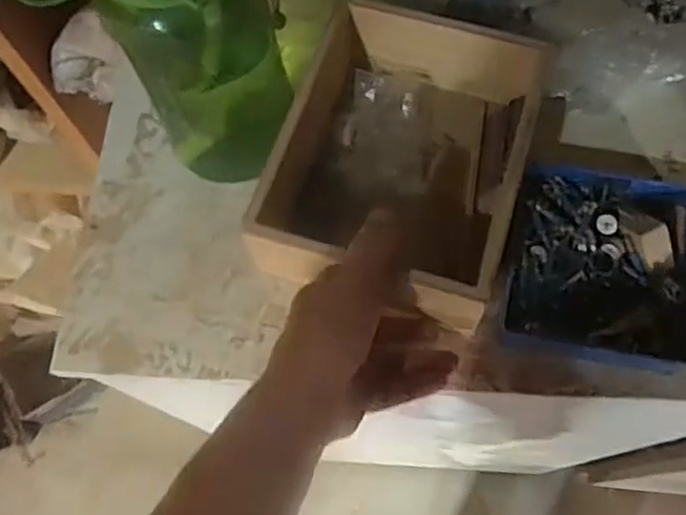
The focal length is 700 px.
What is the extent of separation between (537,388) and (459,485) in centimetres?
88.3

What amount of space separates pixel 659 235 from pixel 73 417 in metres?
1.26

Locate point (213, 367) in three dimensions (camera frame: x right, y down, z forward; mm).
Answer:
(-93, 79, 526)

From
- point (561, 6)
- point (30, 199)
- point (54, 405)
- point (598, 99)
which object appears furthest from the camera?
point (54, 405)

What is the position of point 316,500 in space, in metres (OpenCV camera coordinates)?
(-0.043, 0.431, 1.285)

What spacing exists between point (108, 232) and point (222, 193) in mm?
94

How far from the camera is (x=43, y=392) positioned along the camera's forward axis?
4.645 ft

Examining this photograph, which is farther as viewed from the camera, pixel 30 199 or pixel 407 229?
pixel 30 199

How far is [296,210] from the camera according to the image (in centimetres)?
55.7

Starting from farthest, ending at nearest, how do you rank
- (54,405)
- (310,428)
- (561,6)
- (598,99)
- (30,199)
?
(54,405), (30,199), (598,99), (561,6), (310,428)

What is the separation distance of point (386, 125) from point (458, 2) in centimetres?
11.6

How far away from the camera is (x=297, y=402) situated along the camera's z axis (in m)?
0.37

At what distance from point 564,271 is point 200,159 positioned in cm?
29.9

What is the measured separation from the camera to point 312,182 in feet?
1.84

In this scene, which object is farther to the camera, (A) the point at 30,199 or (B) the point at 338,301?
(A) the point at 30,199

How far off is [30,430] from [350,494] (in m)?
0.65

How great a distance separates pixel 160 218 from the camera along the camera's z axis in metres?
0.57

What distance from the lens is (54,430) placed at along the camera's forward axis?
144.9 cm

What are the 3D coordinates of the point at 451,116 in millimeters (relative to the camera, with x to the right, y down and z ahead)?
(89, -115, 559)

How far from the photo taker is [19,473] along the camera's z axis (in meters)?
1.42

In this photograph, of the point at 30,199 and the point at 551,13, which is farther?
the point at 30,199

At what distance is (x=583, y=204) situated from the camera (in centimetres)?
51.6

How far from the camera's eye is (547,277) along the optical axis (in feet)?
1.64
